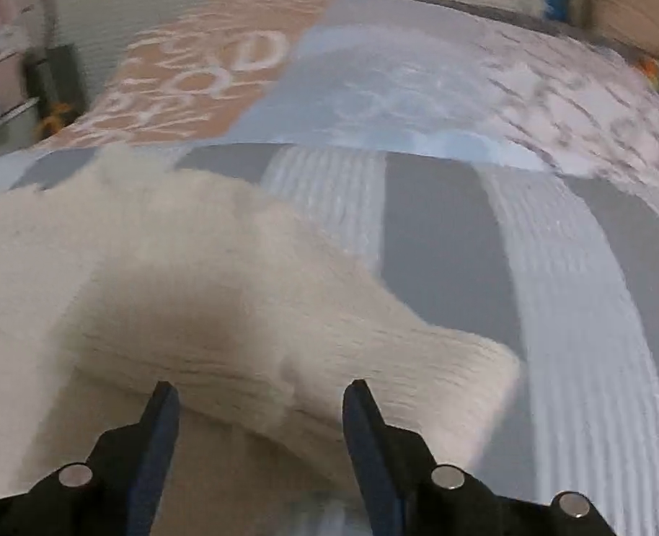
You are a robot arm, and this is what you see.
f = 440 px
Give me the depth of the spot at <547, 262>. Round it.
27 cm.
Give me the depth of the spot at <317, 216>. Round it.
30 cm.
Give me the depth of the spot at <142, 94>. Round it.
104 cm.
Give me the depth of the spot at <220, 283>. Round it.
23 cm.
Give me the depth of the spot at <321, 270>. Round it.
25 cm.
Give me the depth of the spot at <492, 485>. Round it.
17 cm.
How far off is the spot at <223, 281> from whoever took this picture? Round it.
23 cm.
